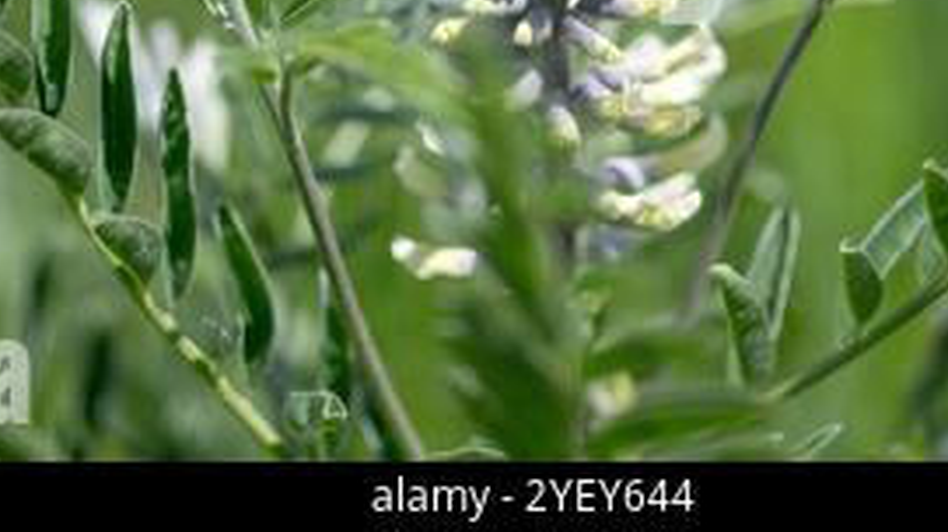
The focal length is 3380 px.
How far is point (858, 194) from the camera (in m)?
0.484
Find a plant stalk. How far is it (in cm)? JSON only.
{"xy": [330, 250], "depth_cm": 33.0}
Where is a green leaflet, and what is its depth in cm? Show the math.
Pixel: (176, 183)
Opposite edges: (173, 71), (183, 292)
Apparent size = sqrt((183 - 173)**2 + (292 - 71)**2) = 221 px
True size ~ 2.2 cm
Distance = focal length * true size / apparent size = 3380 * 2.2 / 221 = 33.6 cm
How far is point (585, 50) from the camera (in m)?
0.342
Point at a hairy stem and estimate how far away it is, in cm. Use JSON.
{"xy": [778, 89], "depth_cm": 34.2}
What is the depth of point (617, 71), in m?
0.348
